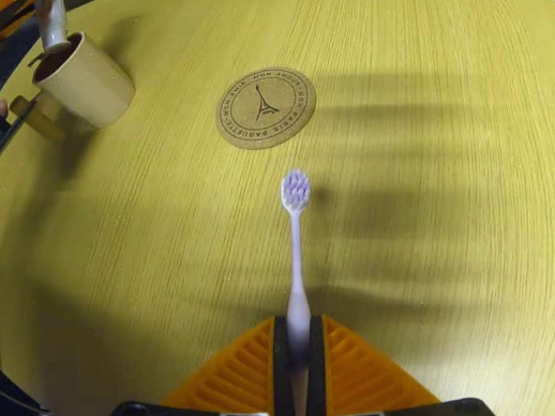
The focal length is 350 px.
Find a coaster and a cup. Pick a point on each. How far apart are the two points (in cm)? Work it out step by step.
Coaster: at (266, 107), depth ~ 30.1 cm
Cup: at (80, 75), depth ~ 29.7 cm
Difference across the image ~ 19.9 cm
Depth difference = 30.1 - 29.7 = 0.4 cm
Straight-line distance = sqrt(difference across the image**2 + depth difference**2) = sqrt(19.9**2 + 0.4**2) = 19.9 cm
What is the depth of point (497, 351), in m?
0.165
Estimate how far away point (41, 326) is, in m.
0.266
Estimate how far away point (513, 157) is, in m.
0.219
